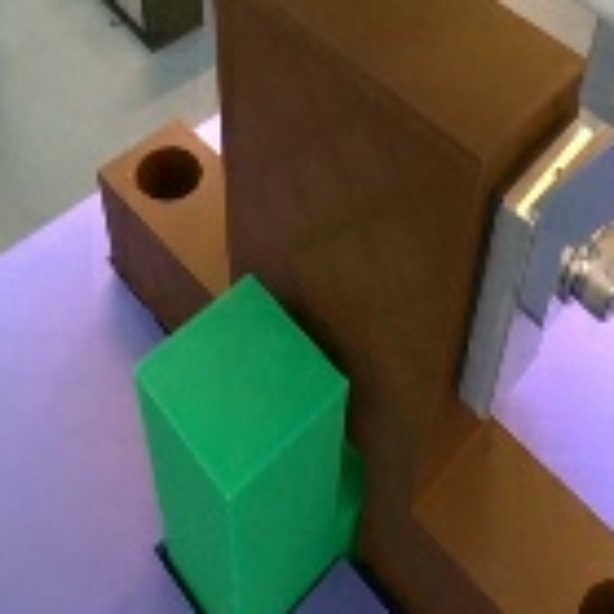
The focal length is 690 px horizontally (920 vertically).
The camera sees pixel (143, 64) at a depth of 14.9 in.
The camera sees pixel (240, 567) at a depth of 5.4 in.
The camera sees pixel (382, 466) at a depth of 6.2 in.
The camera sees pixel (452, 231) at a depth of 4.5 in.
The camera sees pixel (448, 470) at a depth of 6.4 in.
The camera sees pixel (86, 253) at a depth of 8.9 in.
